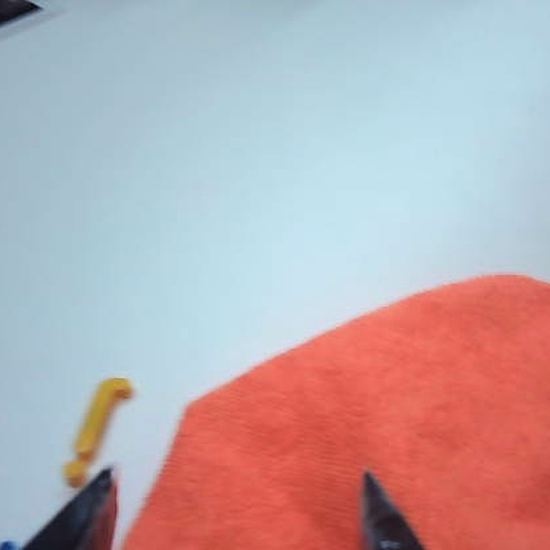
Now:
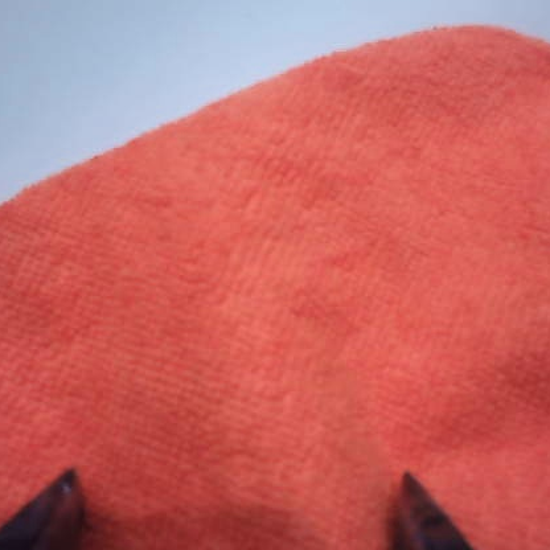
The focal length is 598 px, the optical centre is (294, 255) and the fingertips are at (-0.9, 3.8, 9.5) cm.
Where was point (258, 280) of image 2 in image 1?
[397, 416]
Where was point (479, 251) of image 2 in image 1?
[525, 407]
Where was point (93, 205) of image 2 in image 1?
[295, 375]
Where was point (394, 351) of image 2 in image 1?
[483, 461]
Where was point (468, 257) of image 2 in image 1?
[520, 409]
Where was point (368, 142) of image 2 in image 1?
[450, 342]
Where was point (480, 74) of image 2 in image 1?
[513, 303]
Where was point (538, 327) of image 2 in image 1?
out of view
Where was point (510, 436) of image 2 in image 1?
out of view
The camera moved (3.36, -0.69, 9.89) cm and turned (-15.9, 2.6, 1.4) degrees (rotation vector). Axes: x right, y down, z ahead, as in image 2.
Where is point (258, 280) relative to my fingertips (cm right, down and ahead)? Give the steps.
Same point in image 1: (397, 416)
Lens distortion: small
Corrected for the turn = (397, 416) rotated by (15.9, -2.6, -1.4) degrees = (368, 244)
Disparity in x = 368 − 258 = 110 px
Pixels from centre = 368 − 294 = 74 px
Depth = (focal length × move right − pixels from centre × move ahead) / disparity = (598 × 3.36 − 74 × 9.89) / 110 = (2009.28 − 731.86) / 110 = 1277.42 / 110 = 11.6 cm
Right of the camera = (x − centre x) × depth / focal length = (258 − 294) × 11.6 / 598 = -0.7 cm
Down from the camera = (y − centre y) × depth / focal length = (280 − 255) × 11.6 / 598 = 0.5 cm
From the fingertips = (right, down, depth) − fingertips = (-0.7, 0.5, 11.6) − (-0.9, 3.8, 9.5) = (0.2, -3.3, 2.1) cm
Between the fingers? no
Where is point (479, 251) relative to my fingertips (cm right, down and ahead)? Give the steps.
Same point in image 1: (525, 407)
Lens distortion: small, but the point shifts too little to triangulate reliably
Depth ≈ 12.1 cm
Right of the camera = (x − centre x) × depth / focal length = (479 − 294) × 12.1 / 598 = 3.7 cm
Down from the camera = (y − centre y) × depth / focal length = (251 − 255) × 12.1 / 598 = -0.1 cm
From the fingertips = (right, down, depth) − fingertips = (3.7, -0.1, 12.1) − (-0.9, 3.8, 9.5) = (4.6, -3.9, 2.6) cm
Between the fingers? no
